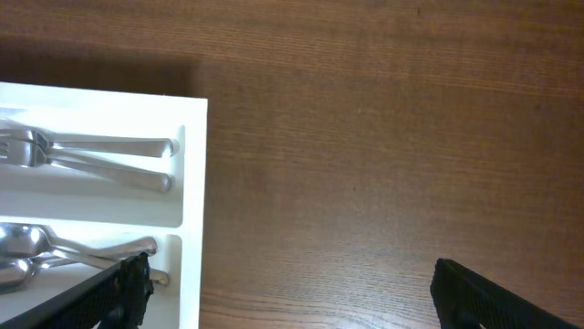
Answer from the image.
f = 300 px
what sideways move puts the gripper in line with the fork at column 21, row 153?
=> Left 10.8 in
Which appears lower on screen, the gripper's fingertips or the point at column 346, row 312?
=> The point at column 346, row 312
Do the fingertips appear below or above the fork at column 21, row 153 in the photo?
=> Below
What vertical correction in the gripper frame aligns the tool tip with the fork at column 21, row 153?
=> Down 1.8 in
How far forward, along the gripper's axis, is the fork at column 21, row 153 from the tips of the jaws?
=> About 8.0 in
